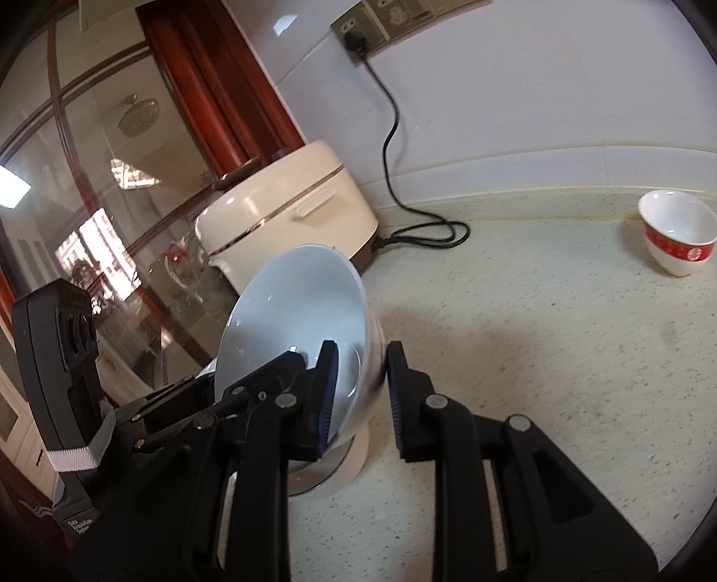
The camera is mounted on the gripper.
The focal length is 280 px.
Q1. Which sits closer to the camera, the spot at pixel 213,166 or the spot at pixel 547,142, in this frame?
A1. spot at pixel 547,142

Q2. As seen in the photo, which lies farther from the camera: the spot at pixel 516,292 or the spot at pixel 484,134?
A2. spot at pixel 484,134

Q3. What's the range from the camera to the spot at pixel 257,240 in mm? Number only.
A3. 324

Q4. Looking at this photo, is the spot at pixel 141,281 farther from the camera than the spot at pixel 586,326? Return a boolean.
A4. true

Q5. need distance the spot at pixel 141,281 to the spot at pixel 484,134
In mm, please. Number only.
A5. 703

